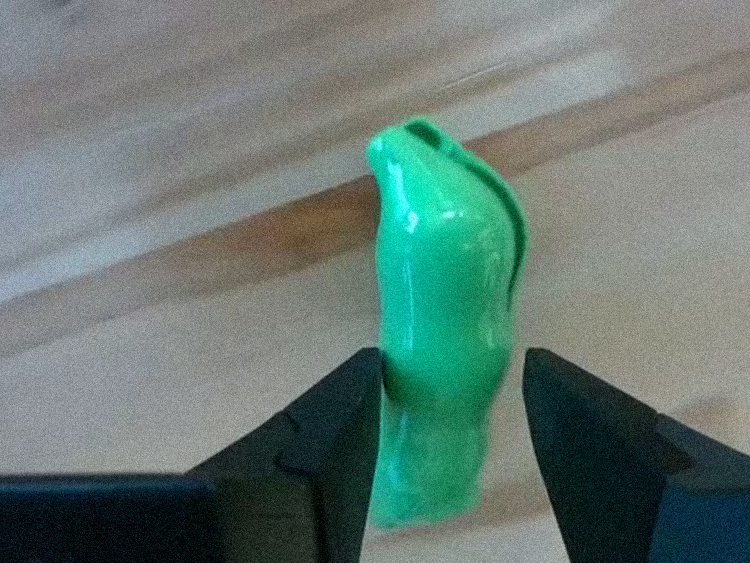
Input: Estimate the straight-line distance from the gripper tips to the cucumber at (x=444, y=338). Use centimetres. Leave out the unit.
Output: 1.6
